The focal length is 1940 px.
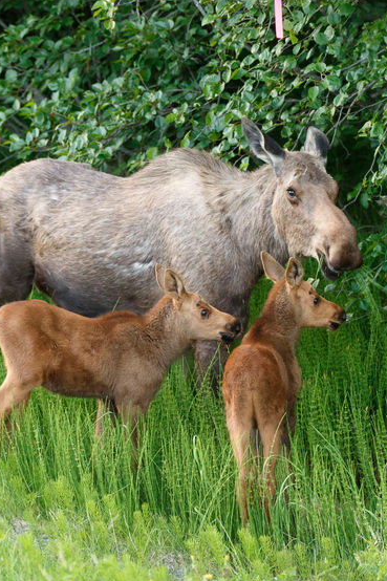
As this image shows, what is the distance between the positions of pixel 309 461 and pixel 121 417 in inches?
46.2

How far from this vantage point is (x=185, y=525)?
903cm

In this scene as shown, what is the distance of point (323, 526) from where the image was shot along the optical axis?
8.78 metres

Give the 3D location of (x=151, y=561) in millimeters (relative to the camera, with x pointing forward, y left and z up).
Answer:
(8608, 186, -1201)

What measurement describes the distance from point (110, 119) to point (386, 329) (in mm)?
3910

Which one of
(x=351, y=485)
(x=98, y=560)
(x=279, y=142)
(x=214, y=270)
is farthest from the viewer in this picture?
(x=279, y=142)

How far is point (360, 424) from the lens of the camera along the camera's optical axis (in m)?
9.85

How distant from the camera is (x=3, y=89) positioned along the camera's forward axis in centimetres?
1601

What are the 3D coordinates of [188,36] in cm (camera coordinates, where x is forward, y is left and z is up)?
(1501, 4, 197)

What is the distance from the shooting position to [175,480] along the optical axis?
9.49 meters

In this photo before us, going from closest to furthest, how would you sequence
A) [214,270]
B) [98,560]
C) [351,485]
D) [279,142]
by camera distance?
[98,560] < [351,485] < [214,270] < [279,142]

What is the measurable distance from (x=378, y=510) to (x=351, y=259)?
168cm

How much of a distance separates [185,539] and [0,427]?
62.2 inches

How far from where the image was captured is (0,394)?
33.4ft

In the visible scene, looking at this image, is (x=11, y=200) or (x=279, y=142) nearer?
(x=11, y=200)

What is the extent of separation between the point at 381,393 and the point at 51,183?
9.54 feet

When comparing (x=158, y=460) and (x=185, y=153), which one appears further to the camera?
(x=185, y=153)

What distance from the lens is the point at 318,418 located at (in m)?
10.6

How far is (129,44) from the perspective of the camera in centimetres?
1448

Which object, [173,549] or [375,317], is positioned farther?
[375,317]

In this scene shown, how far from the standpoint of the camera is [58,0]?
18568mm

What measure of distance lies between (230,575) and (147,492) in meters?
1.54

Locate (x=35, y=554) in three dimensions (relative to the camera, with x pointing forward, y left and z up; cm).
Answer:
(749, 61, -102)
